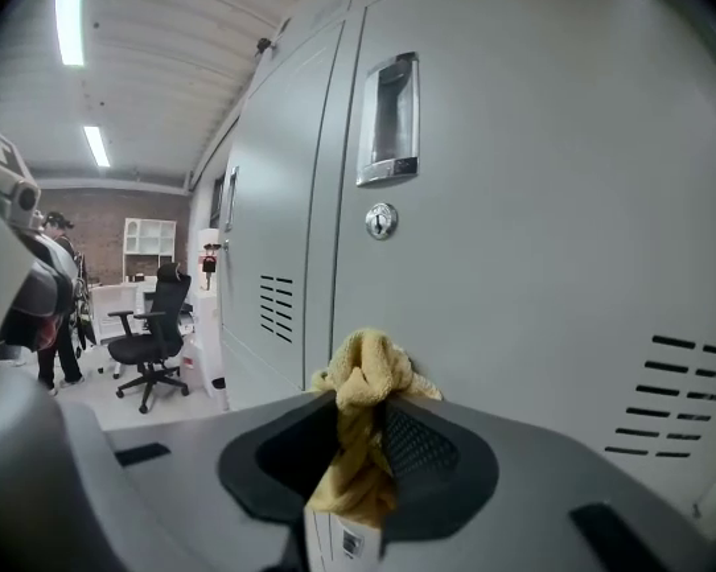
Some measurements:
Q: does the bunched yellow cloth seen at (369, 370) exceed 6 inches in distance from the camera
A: no
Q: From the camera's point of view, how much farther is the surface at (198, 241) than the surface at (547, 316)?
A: 47.0 inches
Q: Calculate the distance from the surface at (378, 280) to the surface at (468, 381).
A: 2.9 inches
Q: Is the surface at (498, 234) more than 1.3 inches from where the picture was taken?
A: yes
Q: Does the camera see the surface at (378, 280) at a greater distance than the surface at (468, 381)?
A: yes
